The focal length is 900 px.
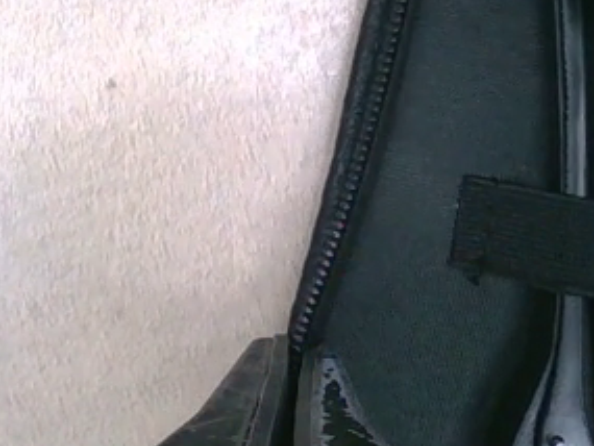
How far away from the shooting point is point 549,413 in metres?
0.158

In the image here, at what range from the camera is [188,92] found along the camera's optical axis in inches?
5.94

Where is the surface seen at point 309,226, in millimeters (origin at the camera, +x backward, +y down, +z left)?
(-155, 0, -2)

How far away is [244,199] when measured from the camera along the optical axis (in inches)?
6.04

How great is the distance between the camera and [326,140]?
15.4cm

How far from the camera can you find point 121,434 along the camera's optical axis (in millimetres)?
155

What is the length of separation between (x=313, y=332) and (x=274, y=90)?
0.042m

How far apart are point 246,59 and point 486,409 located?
0.074m

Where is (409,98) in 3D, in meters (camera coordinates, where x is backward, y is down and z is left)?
(-0.153, -0.021, -0.020)

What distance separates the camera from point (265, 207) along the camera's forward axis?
154mm

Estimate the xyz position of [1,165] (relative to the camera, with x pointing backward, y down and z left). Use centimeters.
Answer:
(-14.9, -0.9, 4.8)

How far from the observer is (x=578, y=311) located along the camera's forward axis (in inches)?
6.17

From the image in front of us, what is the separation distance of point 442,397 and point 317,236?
0.118 ft

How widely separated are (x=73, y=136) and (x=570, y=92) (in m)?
0.084

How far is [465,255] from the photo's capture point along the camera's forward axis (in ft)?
0.509

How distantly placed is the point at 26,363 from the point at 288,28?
0.234 feet

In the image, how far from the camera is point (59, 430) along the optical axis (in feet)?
0.504
